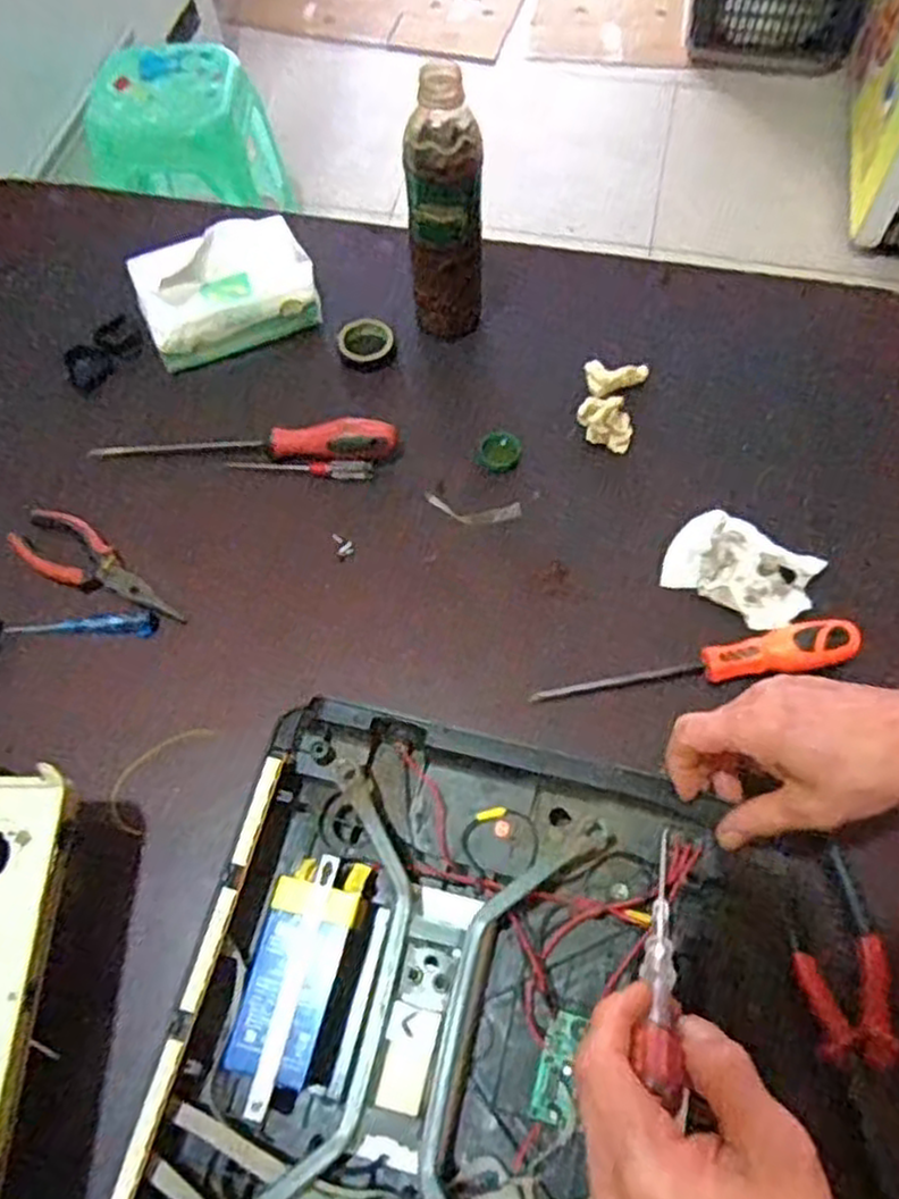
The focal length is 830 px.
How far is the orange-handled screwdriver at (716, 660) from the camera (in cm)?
57.5
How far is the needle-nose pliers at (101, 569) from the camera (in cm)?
63.0
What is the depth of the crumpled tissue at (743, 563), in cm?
61.5
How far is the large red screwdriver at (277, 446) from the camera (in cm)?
67.4
